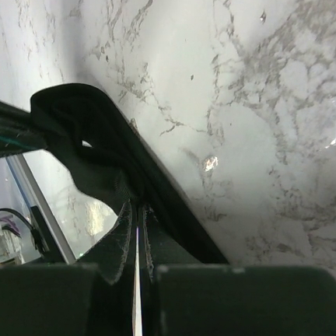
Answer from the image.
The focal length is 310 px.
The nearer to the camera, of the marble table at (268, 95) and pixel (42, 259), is the marble table at (268, 95).
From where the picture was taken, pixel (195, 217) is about 0.13 m away.
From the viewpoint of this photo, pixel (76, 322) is 0.03 m away.
